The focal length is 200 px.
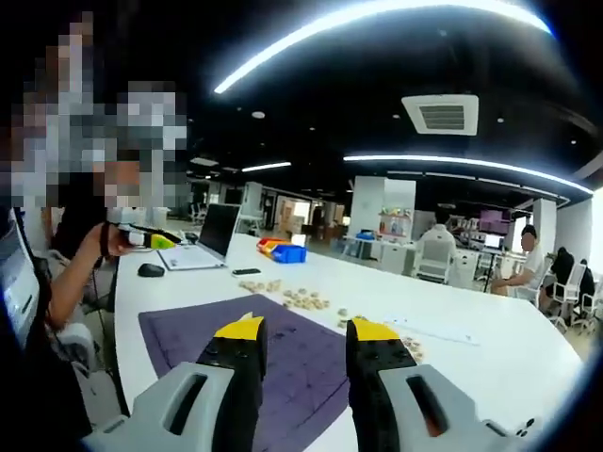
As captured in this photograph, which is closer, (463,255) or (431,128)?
(431,128)

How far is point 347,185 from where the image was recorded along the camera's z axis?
209.54 inches

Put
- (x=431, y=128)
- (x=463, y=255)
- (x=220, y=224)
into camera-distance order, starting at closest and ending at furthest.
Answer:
1. (x=220, y=224)
2. (x=431, y=128)
3. (x=463, y=255)

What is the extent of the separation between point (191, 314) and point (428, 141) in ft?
11.96

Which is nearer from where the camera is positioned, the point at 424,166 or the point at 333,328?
the point at 333,328

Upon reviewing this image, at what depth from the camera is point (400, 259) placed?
2.93 meters

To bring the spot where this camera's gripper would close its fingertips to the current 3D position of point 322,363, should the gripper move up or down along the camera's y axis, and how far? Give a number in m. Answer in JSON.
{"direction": "down", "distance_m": 0.186}

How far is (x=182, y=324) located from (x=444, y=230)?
113.08 inches

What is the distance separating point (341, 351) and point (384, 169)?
5356 millimetres

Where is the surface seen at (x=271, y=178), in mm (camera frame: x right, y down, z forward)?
(-952, -1339, 5278)

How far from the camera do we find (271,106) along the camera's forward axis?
8.654 feet

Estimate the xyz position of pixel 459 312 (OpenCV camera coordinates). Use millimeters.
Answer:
(539, 300, 497)

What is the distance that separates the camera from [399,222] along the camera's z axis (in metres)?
3.73

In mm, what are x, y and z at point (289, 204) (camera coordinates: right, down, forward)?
(-453, -603, 5309)

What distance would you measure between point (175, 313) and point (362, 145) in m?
3.92

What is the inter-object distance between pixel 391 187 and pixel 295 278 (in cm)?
395.9

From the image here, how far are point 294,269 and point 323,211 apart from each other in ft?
14.73

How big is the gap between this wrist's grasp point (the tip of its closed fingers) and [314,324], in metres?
0.35

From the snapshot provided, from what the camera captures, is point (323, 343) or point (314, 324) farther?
point (314, 324)

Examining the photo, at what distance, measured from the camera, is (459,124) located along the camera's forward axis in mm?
1695

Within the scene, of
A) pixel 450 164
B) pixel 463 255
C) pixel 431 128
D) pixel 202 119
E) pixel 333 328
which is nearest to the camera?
pixel 333 328

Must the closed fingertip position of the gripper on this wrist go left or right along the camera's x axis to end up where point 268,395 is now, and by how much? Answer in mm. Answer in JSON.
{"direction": "left", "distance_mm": 65}

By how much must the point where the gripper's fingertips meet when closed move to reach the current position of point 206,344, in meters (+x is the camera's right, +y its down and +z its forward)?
(-0.194, 0.159, 0.155)

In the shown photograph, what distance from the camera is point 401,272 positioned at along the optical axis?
9.573ft

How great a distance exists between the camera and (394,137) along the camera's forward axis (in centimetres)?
288.7

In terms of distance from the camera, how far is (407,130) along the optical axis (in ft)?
8.37

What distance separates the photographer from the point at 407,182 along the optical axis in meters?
3.86
